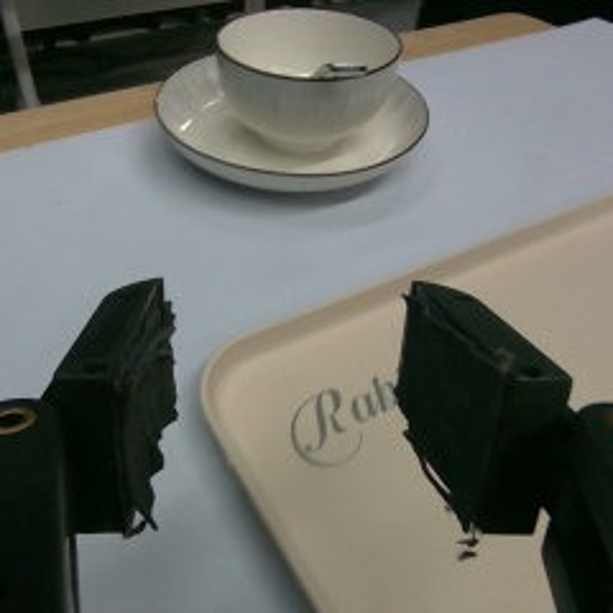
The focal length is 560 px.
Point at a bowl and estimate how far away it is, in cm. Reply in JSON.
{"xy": [305, 57], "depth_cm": 38.6}
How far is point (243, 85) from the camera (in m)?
0.320
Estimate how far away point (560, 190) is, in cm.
36.1
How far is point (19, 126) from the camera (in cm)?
44.7
